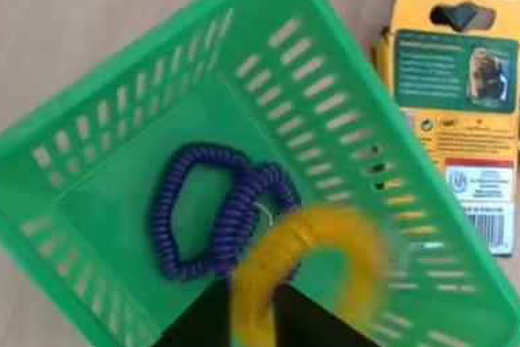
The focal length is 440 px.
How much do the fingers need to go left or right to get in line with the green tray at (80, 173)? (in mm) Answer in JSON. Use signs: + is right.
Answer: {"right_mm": -59}
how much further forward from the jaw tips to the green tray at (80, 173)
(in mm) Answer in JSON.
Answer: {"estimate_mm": 70}
